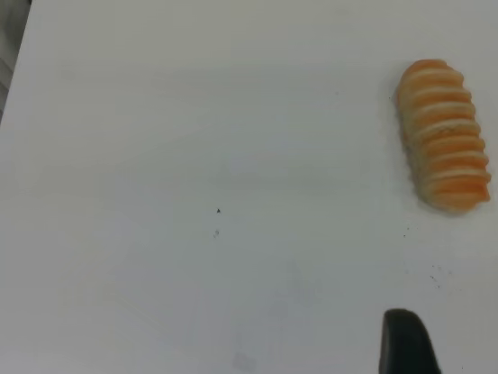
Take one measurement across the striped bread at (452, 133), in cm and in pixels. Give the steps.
Real span ≈ 6.7 cm
Edges: (403, 146), (479, 126)
Apparent span = √((479 − 403)² + (146 − 126)²) = 79 px
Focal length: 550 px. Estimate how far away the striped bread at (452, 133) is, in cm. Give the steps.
Depth = focal length × real span ÷ apparent span = 550 × 6.7 ÷ 79 = 46.6 cm
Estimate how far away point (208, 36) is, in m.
0.549
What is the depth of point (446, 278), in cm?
46.7
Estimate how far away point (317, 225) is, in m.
0.482
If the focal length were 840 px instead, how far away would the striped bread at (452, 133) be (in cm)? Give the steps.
Depth = focal length × real span ÷ apparent span = 840 × 6.7 ÷ 79 = 71.2 cm
